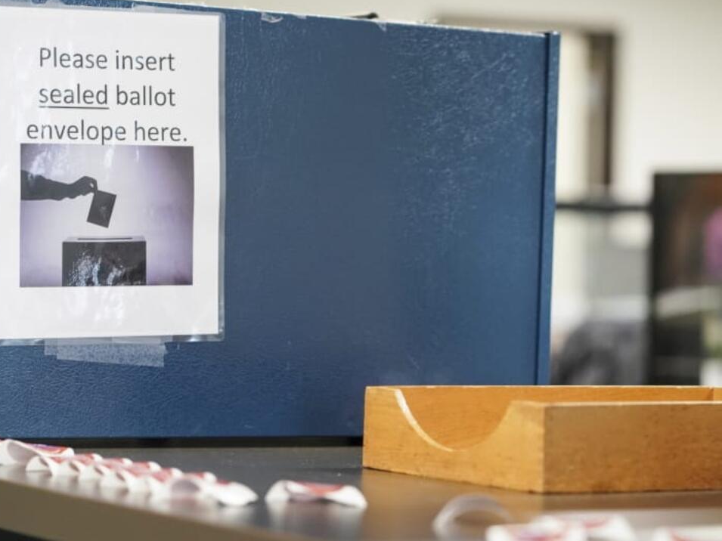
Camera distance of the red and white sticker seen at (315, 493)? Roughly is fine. The camera is 1.7 m from the red and white sticker seen at (315, 493).
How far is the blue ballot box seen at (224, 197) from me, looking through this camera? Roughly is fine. 2.0 m.
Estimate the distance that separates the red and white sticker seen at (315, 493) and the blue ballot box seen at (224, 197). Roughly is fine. Straight line: 0.4 m.
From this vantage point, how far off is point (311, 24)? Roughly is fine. Looks like 2.1 m.
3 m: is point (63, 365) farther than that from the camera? no
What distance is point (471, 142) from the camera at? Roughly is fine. 2.1 m, roughly.
